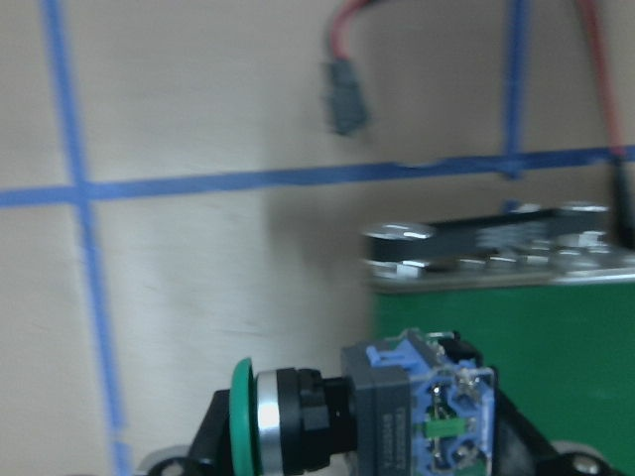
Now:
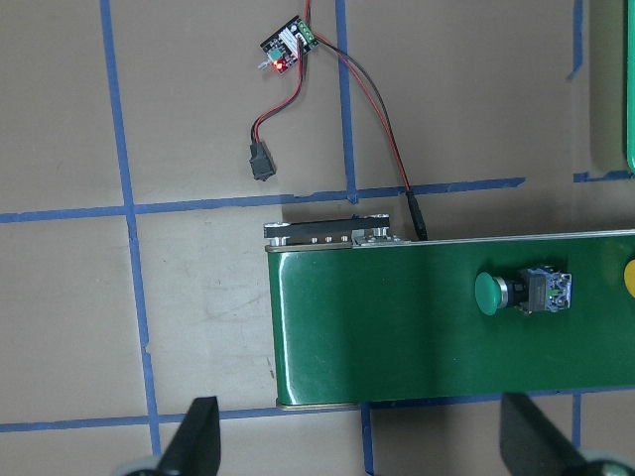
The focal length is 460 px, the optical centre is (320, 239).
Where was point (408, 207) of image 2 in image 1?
[611, 188]
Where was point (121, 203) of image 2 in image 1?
[63, 180]
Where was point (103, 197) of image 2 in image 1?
[25, 167]
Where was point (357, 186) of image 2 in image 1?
[524, 148]
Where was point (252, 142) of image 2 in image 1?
[327, 58]
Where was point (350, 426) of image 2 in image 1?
out of view
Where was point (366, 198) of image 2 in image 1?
[537, 170]
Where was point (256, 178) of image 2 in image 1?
[331, 130]
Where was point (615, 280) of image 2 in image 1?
out of view
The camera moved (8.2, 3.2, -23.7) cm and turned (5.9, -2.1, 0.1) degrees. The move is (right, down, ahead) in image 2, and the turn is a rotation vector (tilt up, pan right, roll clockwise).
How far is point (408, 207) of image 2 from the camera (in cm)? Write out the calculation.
Same point in image 1: (611, 188)
Lens distortion: small
With the camera's turn undone = (611, 188) rotated by (-5.9, 2.1, -0.1) degrees = (633, 234)
Shift in x = 633 - 408 = 225 px
Pixels from centre = 633 - 320 = 313 px
Depth = (focal length * move right - pixels from centre * move ahead) / shift = (460 * 8.2 - 313 * (-23.7)) / 225 = (3772 - (-7418.1)) / 225 = 11190.1 / 225 = 49.7 cm
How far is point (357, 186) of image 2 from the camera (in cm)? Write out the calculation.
Same point in image 1: (524, 148)
Lens distortion: small
With the camera's turn undone = (524, 148) rotated by (-5.9, 2.1, -0.1) degrees = (541, 195)
Shift in x = 541 - 357 = 184 px
Pixels from centre = 541 - 320 = 221 px
Depth = (focal length * move right - pixels from centre * move ahead) / shift = (460 * 8.2 - 221 * (-23.7)) / 184 = (3772 - (-5237.7)) / 184 = 9009.7 / 184 = 49.0 cm
